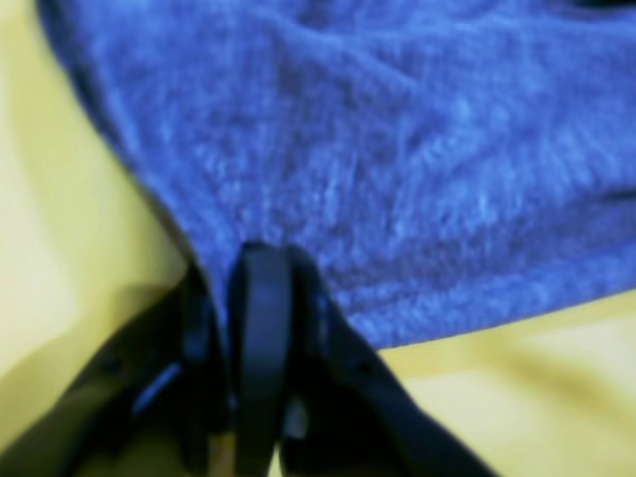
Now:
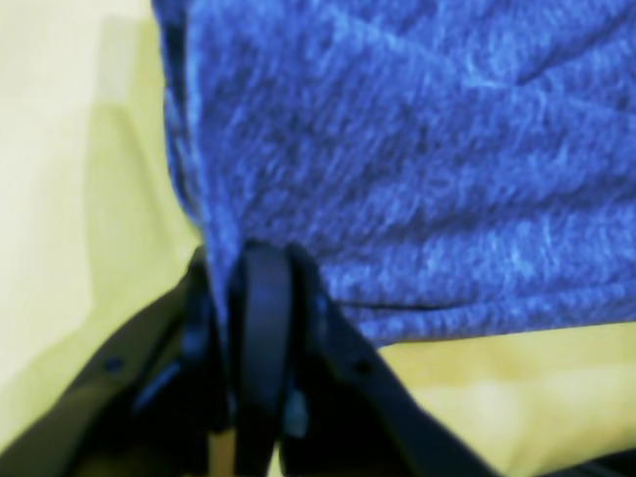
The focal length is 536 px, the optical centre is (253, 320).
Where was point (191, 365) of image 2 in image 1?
on the gripper
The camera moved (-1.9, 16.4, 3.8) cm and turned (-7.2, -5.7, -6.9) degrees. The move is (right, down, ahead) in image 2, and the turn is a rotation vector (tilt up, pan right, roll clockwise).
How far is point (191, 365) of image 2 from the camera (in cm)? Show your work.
Same point in image 1: it moves with the camera, so can't triangulate
Estimated depth ~ 8.9 cm
